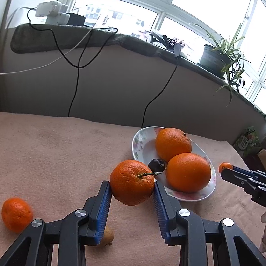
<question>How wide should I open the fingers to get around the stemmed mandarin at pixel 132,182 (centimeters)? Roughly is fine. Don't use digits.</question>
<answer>Three centimetres.</answer>
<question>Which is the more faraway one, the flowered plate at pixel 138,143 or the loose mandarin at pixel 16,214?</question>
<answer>The flowered plate.</answer>
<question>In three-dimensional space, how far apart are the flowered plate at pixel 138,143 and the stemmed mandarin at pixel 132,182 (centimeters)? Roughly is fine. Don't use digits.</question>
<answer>Seventeen centimetres.</answer>
